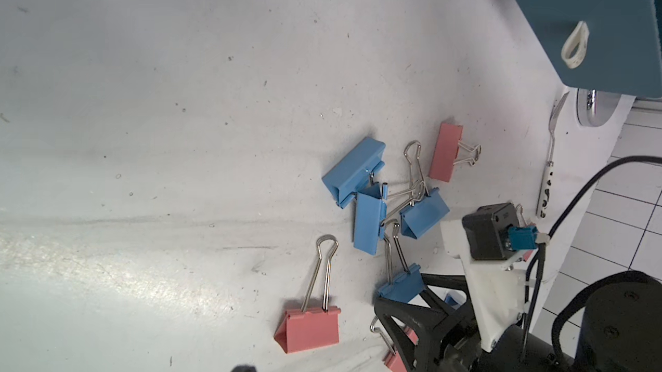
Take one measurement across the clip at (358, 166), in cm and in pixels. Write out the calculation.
Real size ~ 5.3 cm
Opposite edges: (331, 194), (383, 143)
Size in pixels = sqrt((383 - 331)**2 + (194 - 143)**2) = 73 px
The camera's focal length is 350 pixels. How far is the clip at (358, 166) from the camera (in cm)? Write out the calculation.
Depth = focal length * real size / size in pixels = 350 * 5.3 / 73 = 25.4 cm
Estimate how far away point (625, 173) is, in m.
0.763
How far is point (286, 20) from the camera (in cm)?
20.9
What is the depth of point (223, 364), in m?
0.244
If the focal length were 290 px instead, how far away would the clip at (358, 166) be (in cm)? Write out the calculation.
Depth = focal length * real size / size in pixels = 290 * 5.3 / 73 = 21.1 cm
